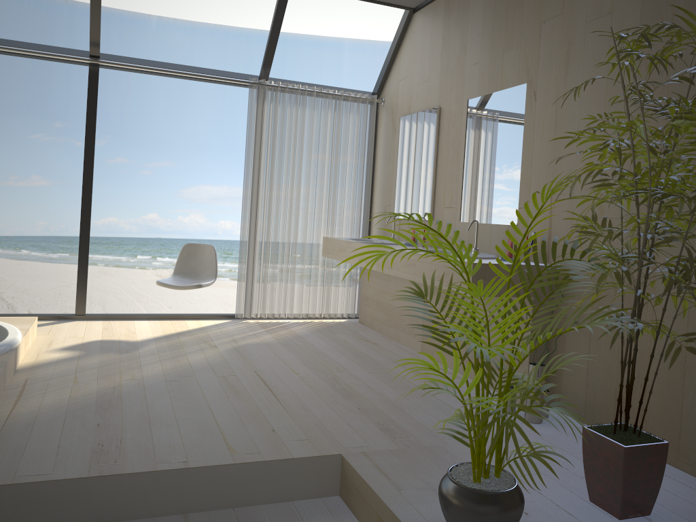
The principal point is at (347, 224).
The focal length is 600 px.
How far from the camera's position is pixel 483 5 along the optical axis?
4.12m

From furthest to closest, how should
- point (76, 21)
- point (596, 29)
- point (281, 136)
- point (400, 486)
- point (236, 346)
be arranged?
point (76, 21), point (281, 136), point (236, 346), point (596, 29), point (400, 486)

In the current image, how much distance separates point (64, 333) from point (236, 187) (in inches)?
437

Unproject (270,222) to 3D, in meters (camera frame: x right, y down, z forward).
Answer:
(-0.68, -0.02, 5.26)

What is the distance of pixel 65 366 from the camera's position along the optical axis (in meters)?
3.50

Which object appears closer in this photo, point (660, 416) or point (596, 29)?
point (660, 416)

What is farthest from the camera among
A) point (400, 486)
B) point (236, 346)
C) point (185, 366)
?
point (236, 346)

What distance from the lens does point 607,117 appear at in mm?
2184

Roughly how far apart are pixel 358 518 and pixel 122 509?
0.86m

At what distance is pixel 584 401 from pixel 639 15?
1.91 meters

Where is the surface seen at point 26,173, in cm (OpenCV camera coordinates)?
(-728, -116, 1361)

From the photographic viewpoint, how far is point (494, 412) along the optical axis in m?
1.62

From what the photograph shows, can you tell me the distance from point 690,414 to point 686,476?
0.82ft

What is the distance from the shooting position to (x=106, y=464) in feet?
7.33

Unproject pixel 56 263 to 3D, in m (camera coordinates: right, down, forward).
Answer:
(-6.80, 0.90, 14.01)

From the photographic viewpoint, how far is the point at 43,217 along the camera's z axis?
13.8m

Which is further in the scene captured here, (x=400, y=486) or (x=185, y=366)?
(x=185, y=366)

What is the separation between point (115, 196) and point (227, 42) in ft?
15.4

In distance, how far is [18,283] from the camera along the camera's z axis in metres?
13.6

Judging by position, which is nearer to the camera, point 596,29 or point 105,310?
point 596,29

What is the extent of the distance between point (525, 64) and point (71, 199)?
42.3 ft

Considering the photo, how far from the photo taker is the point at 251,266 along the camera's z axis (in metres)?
5.22

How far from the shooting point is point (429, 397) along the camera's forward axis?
3340 millimetres
